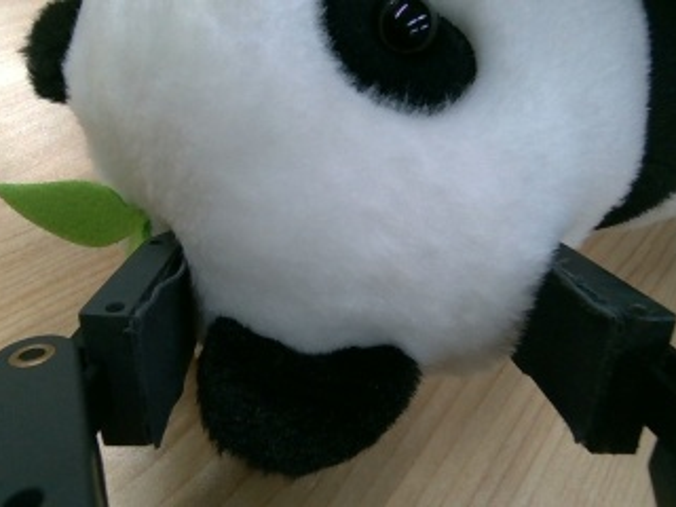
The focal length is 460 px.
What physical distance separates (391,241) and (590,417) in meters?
0.041

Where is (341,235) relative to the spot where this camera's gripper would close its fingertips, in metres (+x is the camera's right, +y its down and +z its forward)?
(-0.001, -0.005, -0.028)

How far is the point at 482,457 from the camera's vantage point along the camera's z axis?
0.130 m

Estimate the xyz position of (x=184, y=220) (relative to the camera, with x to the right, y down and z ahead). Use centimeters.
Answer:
(-2.8, -0.6, 8.3)

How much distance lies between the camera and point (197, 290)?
8.6 centimetres

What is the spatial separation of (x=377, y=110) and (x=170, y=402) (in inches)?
2.45

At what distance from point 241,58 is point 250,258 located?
3.6 centimetres

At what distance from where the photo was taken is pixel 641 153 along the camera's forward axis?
89 millimetres

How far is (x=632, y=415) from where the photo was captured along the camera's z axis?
0.071m

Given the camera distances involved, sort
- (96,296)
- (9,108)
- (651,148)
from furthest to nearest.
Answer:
(9,108) > (651,148) > (96,296)

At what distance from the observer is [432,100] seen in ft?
0.264

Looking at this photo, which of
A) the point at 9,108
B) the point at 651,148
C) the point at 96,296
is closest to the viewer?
the point at 96,296

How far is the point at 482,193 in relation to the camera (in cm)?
8.4

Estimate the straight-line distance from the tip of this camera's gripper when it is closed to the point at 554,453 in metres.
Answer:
0.086

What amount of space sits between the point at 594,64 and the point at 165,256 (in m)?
0.082

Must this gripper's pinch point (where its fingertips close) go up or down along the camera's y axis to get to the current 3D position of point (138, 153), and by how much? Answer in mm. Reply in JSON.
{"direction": "up", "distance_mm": 23}

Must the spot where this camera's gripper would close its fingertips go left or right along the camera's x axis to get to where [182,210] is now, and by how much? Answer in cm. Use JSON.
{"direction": "left", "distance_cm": 3.0}

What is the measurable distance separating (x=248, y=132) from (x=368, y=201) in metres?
0.025

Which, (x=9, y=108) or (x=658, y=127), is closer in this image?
(x=658, y=127)

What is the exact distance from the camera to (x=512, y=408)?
141mm

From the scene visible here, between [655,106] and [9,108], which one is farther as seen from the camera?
[9,108]

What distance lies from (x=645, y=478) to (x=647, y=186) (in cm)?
9.3

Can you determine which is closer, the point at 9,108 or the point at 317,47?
the point at 317,47

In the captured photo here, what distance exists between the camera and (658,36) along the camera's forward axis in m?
0.080

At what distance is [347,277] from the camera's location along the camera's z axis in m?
0.086

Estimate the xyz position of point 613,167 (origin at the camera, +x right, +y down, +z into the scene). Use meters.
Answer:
(0.052, -0.016, 0.090)

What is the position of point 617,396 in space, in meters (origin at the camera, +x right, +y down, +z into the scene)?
(0.041, 0.021, 0.070)
